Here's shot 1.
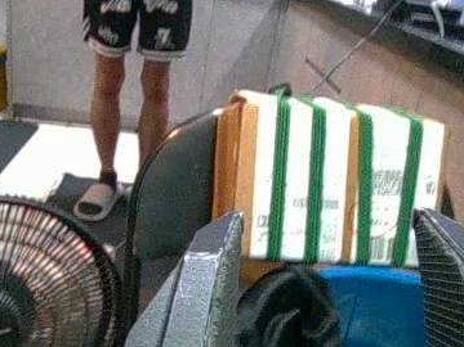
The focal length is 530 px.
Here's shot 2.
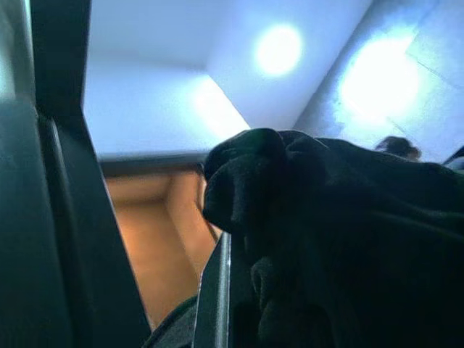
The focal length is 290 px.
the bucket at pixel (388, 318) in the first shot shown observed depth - 18.4 inches
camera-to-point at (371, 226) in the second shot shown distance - 3.0 inches
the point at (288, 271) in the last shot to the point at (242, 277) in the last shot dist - 0.4 inches
